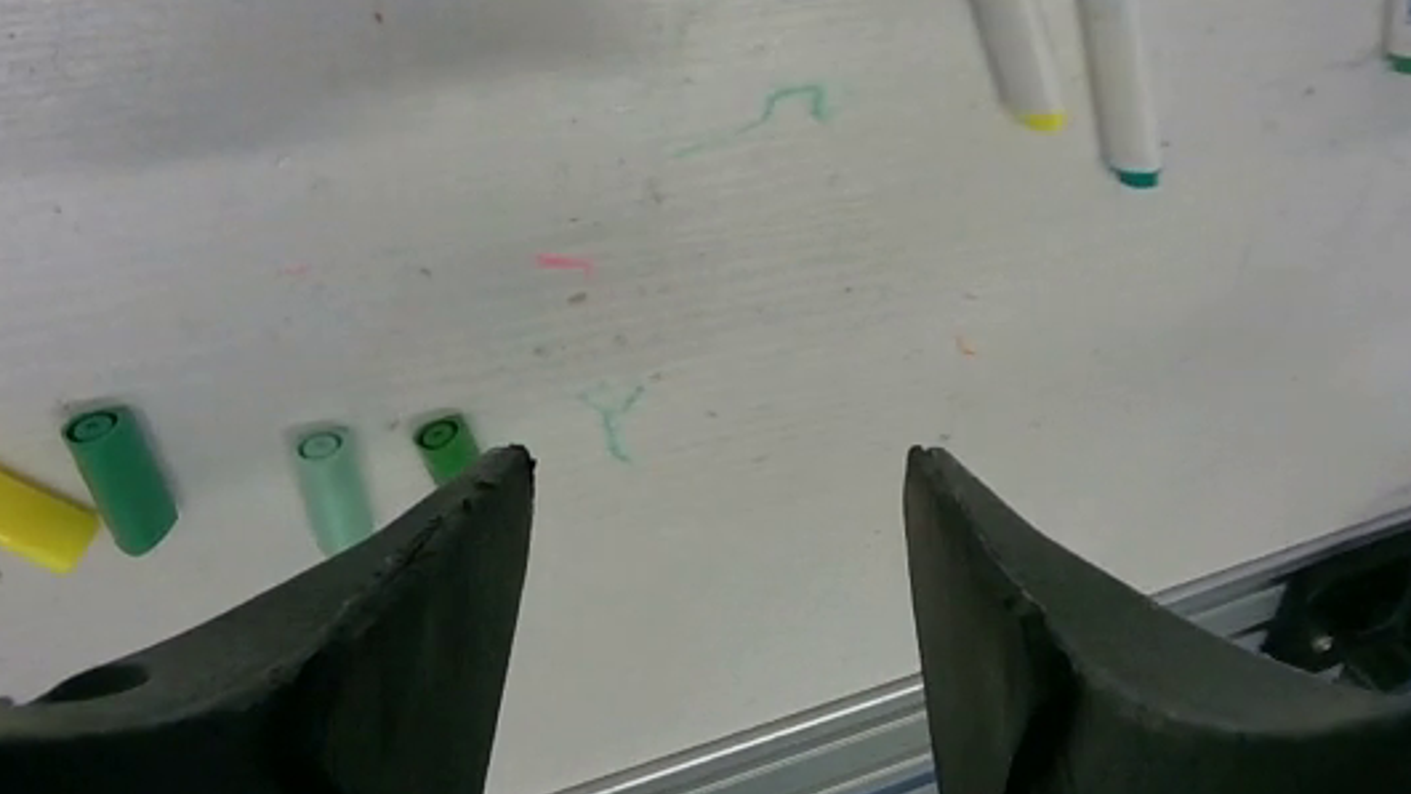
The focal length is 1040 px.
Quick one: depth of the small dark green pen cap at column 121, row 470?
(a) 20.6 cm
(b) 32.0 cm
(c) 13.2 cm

a

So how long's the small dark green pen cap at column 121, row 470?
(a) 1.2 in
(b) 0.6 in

a

